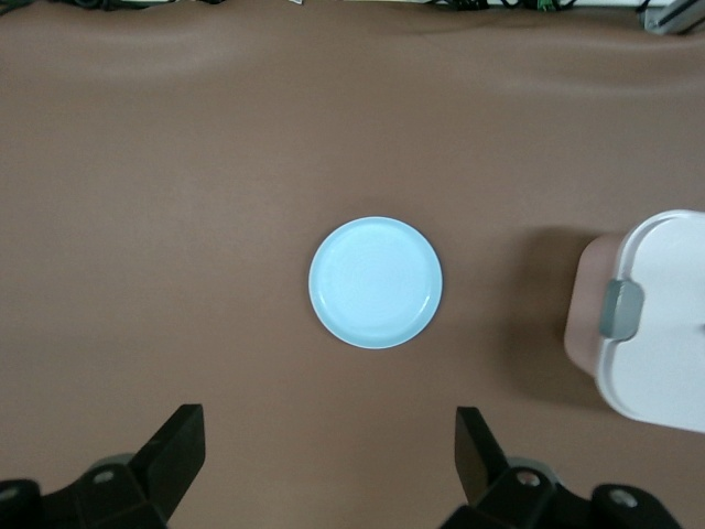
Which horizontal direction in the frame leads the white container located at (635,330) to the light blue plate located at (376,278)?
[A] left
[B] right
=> [A]
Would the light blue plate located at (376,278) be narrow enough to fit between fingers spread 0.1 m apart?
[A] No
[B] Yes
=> [A]
